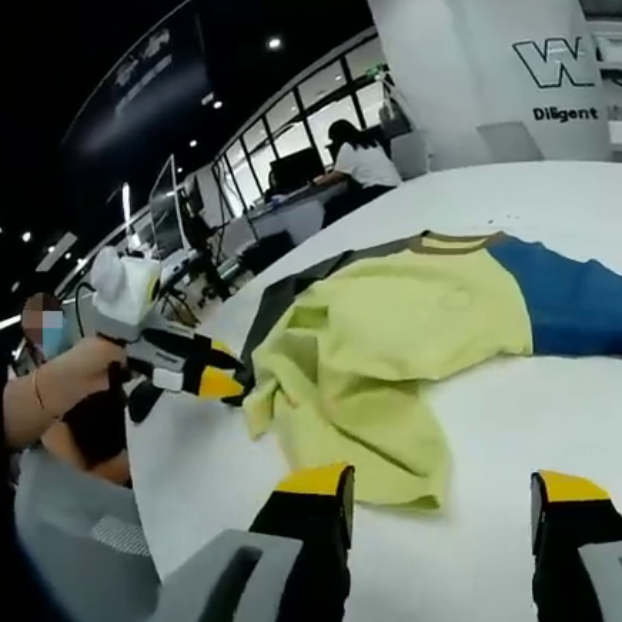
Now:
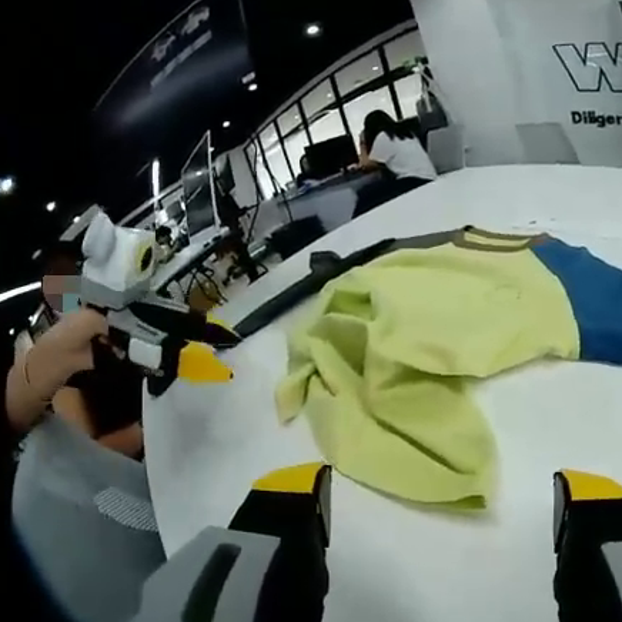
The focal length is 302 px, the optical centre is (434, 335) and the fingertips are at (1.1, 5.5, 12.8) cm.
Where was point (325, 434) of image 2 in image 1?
[293, 446]
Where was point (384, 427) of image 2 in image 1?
[345, 435]
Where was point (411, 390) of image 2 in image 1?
[368, 398]
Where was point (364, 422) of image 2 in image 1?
[326, 432]
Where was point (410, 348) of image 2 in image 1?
[365, 358]
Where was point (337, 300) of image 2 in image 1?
[297, 315]
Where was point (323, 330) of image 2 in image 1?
[283, 346]
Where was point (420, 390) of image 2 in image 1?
[377, 397]
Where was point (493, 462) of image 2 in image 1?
[445, 462]
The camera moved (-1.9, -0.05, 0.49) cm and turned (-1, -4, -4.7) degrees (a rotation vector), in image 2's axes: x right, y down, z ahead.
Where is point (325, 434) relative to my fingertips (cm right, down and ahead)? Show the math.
Same point in image 1: (293, 446)
Lens distortion: too large to triangulate
Depth by eye ≈ 18.7 cm
Right of the camera ≈ -7.4 cm
Down from the camera ≈ 6.7 cm
From the fingertips = (right, down, depth) − fingertips = (-7.4, 6.7, 18.7) − (1.1, 5.5, 12.8) = (-8.5, 1.2, 5.9) cm
Between the fingers? no
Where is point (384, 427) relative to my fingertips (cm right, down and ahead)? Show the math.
Same point in image 1: (345, 435)
Lens distortion: too large to triangulate
Depth by eye ≈ 18.5 cm
Right of the camera ≈ -3.2 cm
Down from the camera ≈ 5.9 cm
From the fingertips = (right, down, depth) − fingertips = (-3.2, 5.9, 18.5) − (1.1, 5.5, 12.8) = (-4.3, 0.4, 5.7) cm
Between the fingers? no
